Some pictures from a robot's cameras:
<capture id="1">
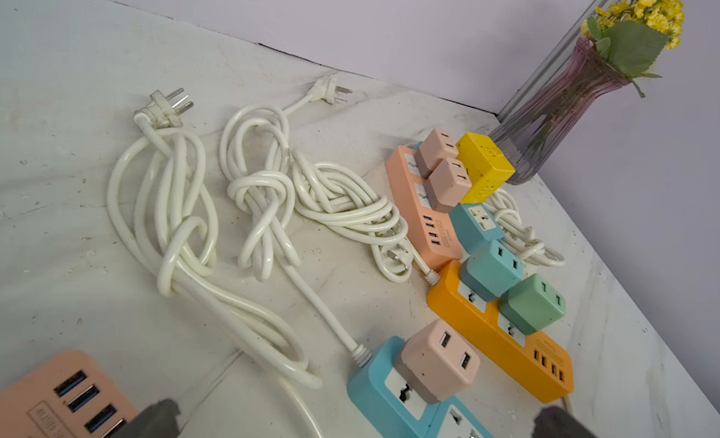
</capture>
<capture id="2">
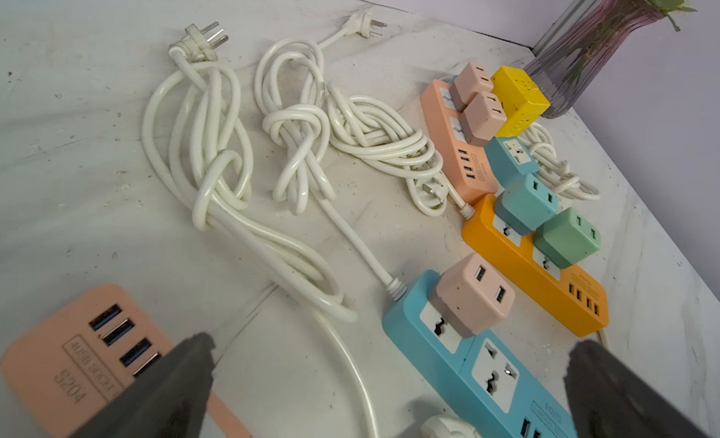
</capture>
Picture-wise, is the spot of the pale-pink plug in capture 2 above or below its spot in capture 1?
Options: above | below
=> above
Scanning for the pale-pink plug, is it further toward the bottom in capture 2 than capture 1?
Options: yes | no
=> no
